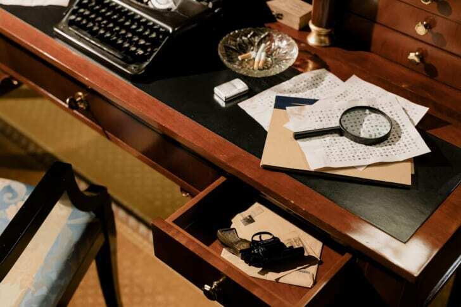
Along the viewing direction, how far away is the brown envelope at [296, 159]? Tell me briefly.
The range from the camera to the brown envelope at [296, 159] is 151.9 cm.
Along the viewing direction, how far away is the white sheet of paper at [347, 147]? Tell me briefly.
The range from the camera to the white sheet of paper at [347, 147] is 153.5 cm.
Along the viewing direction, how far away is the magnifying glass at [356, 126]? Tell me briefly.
The range from the camera to the magnifying glass at [356, 126] is 156.5 cm.
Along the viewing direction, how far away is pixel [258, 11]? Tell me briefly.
The range from the camera to pixel [258, 11] is 184.7 cm.
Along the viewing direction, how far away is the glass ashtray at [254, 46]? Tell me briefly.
The range from the camera to the glass ashtray at [254, 46] is 175.9 cm.
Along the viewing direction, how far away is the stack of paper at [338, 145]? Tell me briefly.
The range from the camera to the stack of paper at [338, 145] is 154.0 cm.
